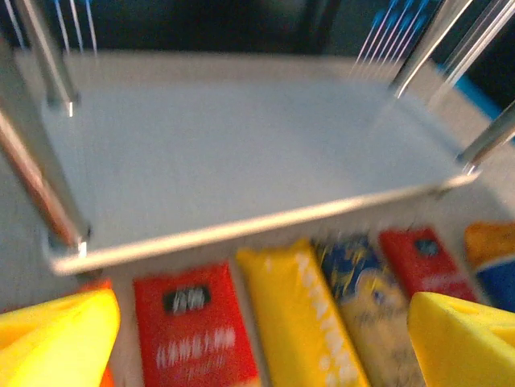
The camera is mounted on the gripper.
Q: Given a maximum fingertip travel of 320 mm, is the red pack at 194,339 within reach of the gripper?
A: Yes
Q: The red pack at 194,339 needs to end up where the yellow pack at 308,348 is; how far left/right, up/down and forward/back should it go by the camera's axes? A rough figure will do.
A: 92 mm to the right, 15 mm down, 14 mm forward
